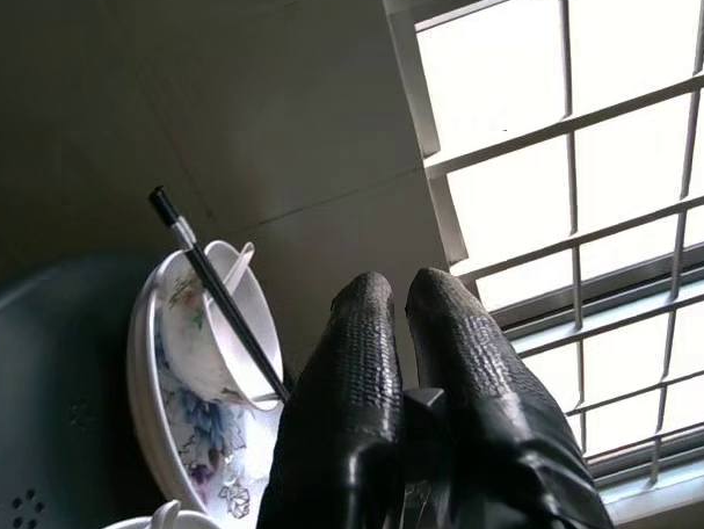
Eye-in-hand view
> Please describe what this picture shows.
A black two-fingered gripper is held near floral dishes and a dark container with holes, beside a bright window with bars.
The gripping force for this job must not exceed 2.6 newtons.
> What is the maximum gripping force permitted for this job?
The maximum permitted gripping force is 2.6 newtons.
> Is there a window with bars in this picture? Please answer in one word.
Yes
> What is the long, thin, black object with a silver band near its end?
A chopstick
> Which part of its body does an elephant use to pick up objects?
Its trunk
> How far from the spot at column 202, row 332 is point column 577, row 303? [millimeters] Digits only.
683
